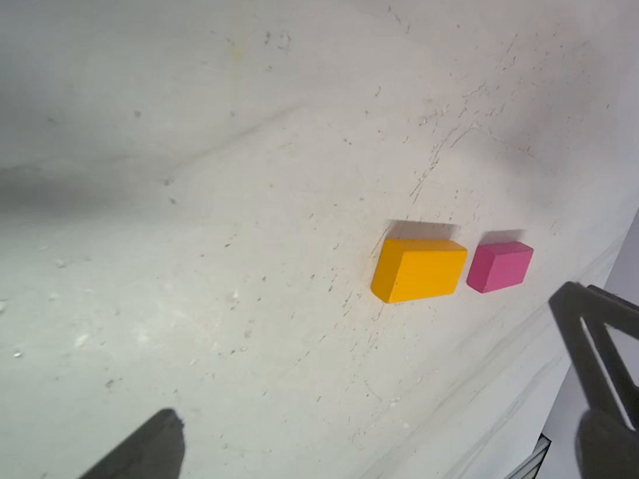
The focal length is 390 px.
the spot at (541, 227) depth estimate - 31.6 cm.
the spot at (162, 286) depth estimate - 15.1 cm.
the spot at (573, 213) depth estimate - 34.7 cm.
